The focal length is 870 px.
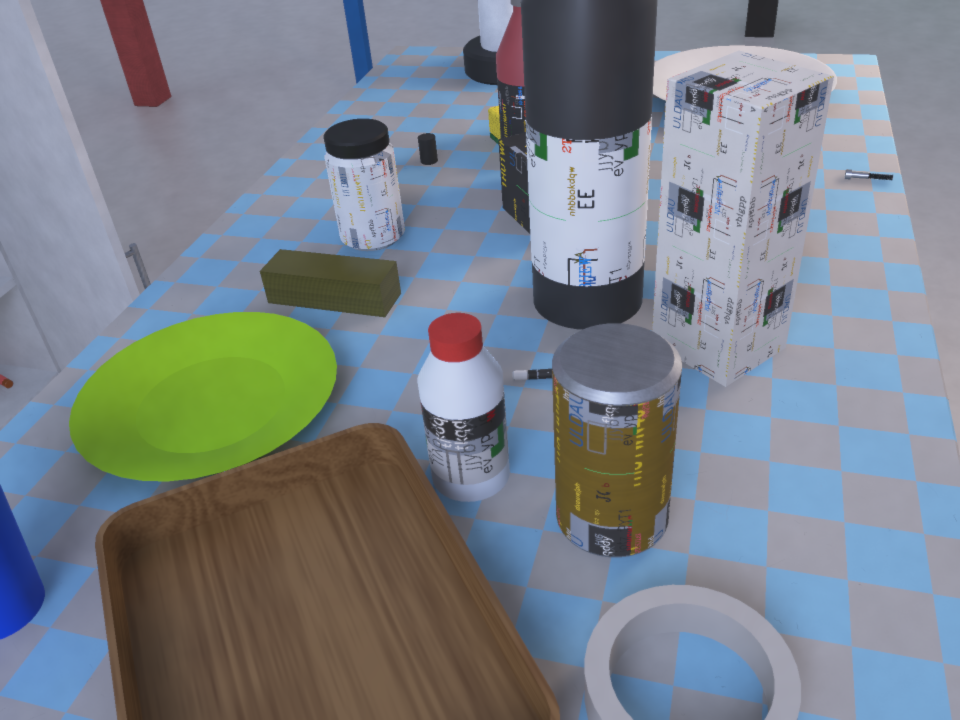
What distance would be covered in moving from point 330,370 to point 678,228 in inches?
10.28

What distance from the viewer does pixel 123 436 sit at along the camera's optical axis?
0.60 metres

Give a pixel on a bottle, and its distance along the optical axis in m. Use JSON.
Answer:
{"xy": [463, 411], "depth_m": 0.492}

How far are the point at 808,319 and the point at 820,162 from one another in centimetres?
27.7

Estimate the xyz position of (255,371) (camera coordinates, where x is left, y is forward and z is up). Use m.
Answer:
(0.168, 0.652, -0.009)

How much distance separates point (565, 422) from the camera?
1.468ft

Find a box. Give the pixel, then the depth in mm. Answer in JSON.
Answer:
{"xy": [735, 208], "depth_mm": 527}

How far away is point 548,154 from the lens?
1.948ft

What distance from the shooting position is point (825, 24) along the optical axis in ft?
12.04

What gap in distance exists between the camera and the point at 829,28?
3627 mm

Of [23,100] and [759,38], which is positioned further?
[759,38]

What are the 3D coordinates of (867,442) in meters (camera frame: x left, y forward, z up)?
(-0.246, 0.552, -0.052)

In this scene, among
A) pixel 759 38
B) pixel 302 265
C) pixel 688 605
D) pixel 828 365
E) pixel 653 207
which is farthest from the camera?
pixel 759 38

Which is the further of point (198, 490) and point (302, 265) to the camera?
point (302, 265)

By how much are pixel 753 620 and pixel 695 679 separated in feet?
0.14

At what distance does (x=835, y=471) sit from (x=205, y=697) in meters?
0.38

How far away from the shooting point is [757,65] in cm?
53.2

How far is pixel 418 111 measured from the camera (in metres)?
1.04

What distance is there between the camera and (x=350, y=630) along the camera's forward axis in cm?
46.6
